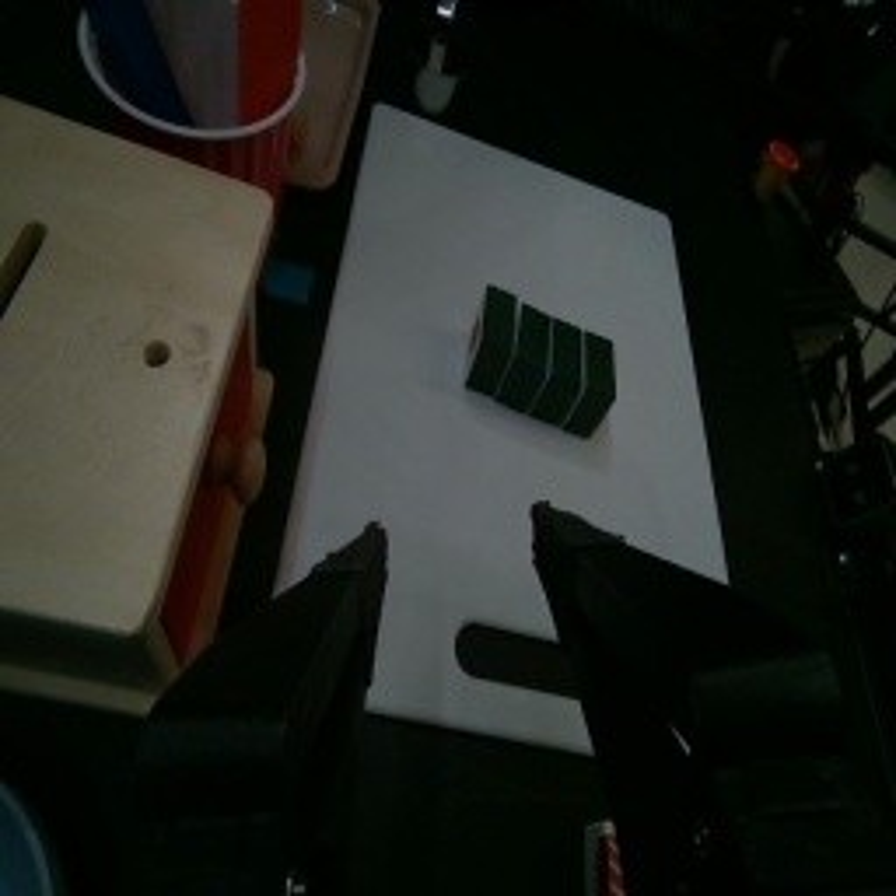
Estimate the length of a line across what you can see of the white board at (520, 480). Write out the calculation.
Actual span ≈ 36.3 cm
Edges: (471, 729), (580, 183)
Apparent span = sqrt((580 - 471)^2 + (729 - 183)^2) = 557 px
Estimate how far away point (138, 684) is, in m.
0.221
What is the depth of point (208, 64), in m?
0.240
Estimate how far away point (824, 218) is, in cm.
94.4
